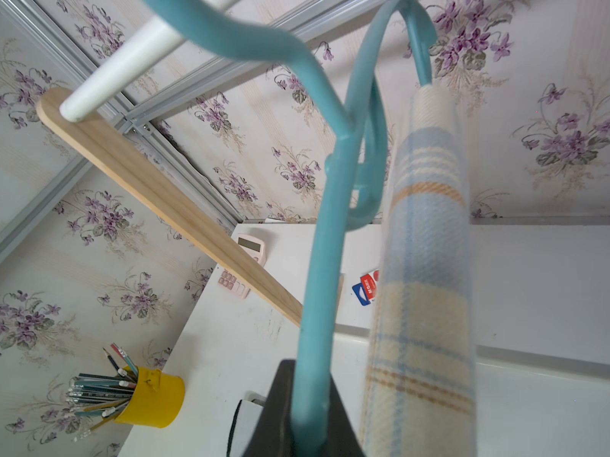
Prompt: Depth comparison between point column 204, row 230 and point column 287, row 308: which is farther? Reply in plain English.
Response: The farther one is point column 287, row 308.

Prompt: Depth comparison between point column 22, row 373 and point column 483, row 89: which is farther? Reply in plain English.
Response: The farther one is point column 22, row 373.

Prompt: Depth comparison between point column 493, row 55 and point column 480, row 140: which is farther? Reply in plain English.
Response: The farther one is point column 480, row 140.

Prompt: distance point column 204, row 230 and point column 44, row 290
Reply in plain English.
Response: 48.1 centimeters or so.

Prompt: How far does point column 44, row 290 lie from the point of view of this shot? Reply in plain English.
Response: About 48.8 centimeters.

